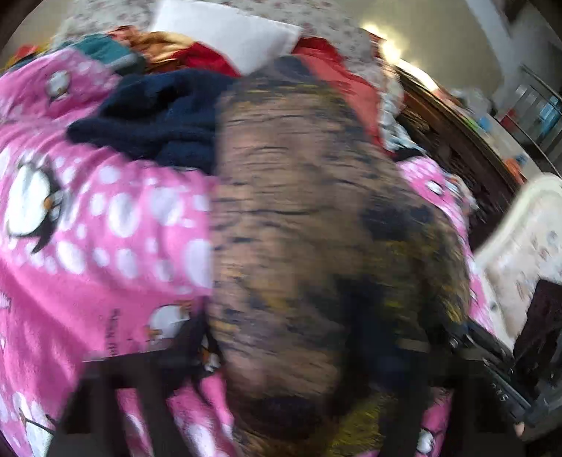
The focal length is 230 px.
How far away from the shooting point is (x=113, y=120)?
0.114 metres

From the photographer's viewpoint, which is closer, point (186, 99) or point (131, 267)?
point (131, 267)

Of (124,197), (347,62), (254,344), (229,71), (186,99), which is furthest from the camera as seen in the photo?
(347,62)

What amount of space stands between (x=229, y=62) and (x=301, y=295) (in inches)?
18.90

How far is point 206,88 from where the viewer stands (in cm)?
20.0

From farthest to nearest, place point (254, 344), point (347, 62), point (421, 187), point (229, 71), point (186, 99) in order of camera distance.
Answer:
point (347, 62), point (421, 187), point (229, 71), point (186, 99), point (254, 344)

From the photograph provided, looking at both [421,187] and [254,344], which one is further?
[421,187]

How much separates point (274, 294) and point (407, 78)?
1316 mm

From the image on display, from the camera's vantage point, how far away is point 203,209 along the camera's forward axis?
0.111 meters

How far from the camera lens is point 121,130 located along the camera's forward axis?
0.115 m

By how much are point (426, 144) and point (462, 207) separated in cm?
47.3

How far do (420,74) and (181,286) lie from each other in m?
1.391

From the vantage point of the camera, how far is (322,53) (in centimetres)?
55.6

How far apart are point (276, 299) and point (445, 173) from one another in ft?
2.582

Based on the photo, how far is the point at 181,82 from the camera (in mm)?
182

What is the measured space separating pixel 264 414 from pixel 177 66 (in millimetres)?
529

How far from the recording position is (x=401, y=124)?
3.085 ft

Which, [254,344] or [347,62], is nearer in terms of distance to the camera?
[254,344]

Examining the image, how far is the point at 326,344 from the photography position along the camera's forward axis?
0.233 feet

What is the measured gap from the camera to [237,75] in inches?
15.36

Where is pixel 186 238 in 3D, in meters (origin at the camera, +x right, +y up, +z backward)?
(-0.044, -0.005, -0.100)

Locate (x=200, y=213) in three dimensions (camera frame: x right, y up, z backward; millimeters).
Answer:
(-40, 8, -109)

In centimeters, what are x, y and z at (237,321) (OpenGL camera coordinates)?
(-1.6, -3.3, -7.4)
